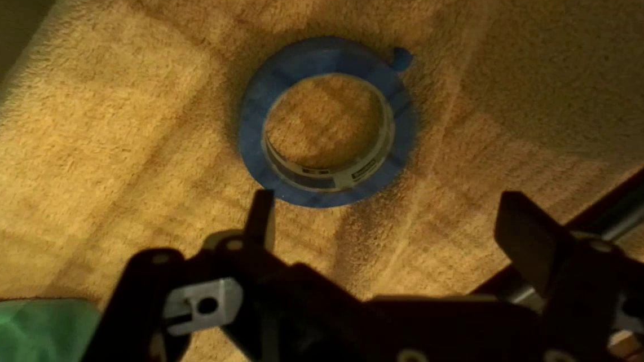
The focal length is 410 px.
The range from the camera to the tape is 11 inches.
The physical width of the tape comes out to 4 inches.
